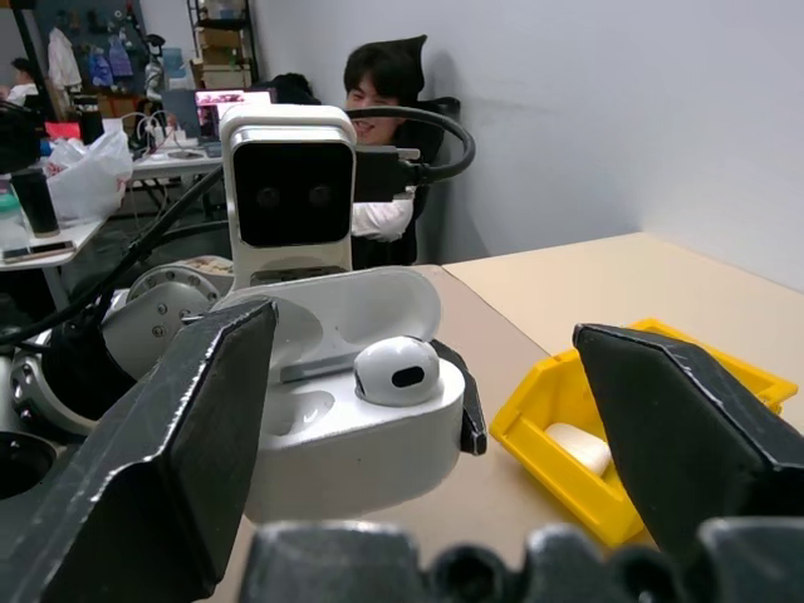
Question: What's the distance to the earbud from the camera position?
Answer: 10.0cm

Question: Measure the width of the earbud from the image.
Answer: 1.8cm

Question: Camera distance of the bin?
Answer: 32.5cm

